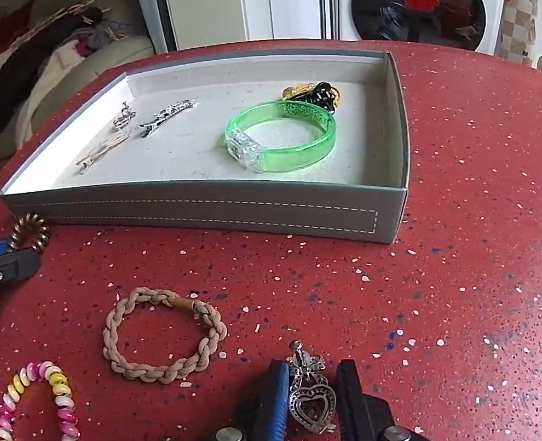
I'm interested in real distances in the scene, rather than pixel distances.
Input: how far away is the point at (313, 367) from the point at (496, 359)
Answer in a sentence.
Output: They're about 8.1 centimeters apart.
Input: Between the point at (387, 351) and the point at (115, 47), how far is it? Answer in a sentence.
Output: My estimate is 119.5 centimeters.
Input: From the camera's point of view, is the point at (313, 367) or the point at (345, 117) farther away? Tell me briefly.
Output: Looks like the point at (345, 117).
